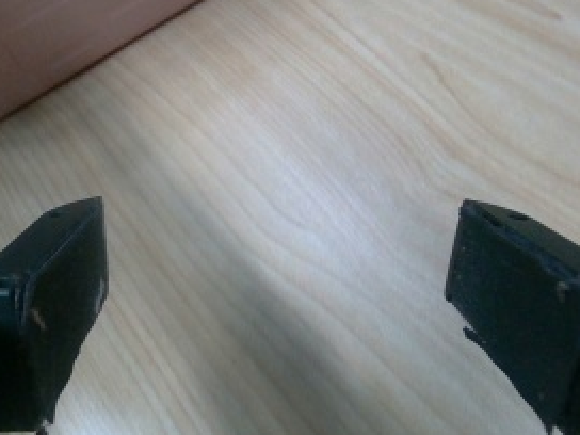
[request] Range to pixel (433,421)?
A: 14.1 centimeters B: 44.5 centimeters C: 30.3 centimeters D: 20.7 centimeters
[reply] A
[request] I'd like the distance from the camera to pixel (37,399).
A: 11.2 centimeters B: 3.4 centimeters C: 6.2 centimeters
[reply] C
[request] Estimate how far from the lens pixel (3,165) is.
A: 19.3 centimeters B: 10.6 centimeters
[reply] A
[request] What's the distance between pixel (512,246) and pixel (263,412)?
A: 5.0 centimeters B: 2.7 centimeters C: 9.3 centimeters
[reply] C
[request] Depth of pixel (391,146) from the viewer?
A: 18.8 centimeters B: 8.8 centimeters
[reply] A
